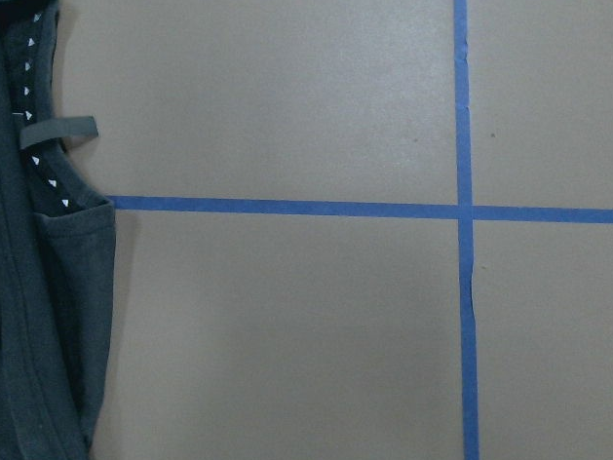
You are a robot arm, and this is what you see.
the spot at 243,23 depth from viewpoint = 0.346 m
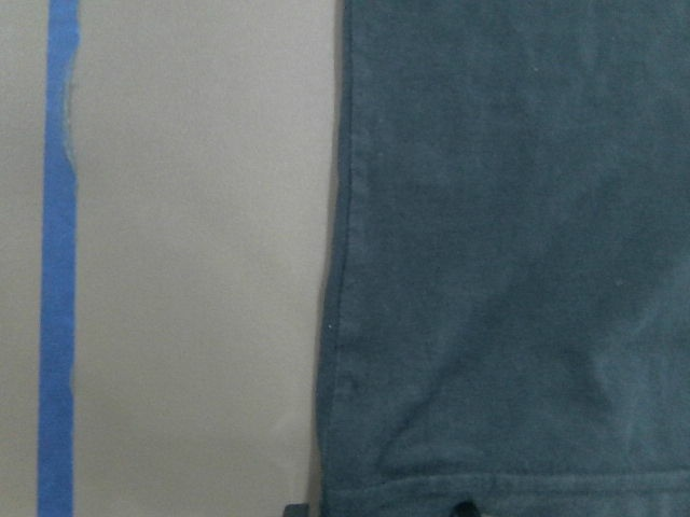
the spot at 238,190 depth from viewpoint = 0.168 m
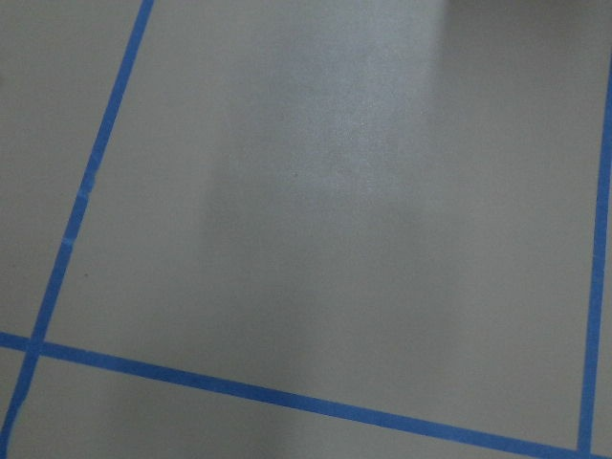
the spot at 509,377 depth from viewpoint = 0.325 m
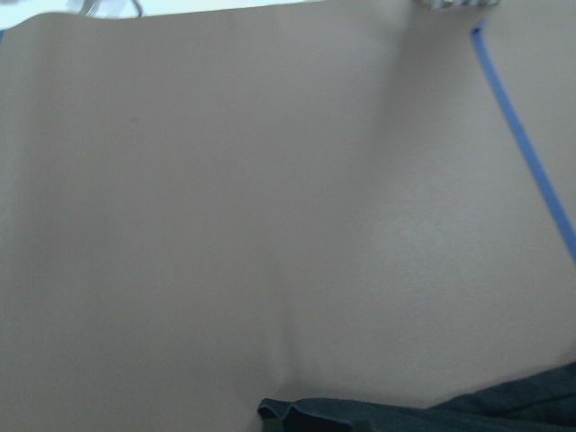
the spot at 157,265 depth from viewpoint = 0.250 m
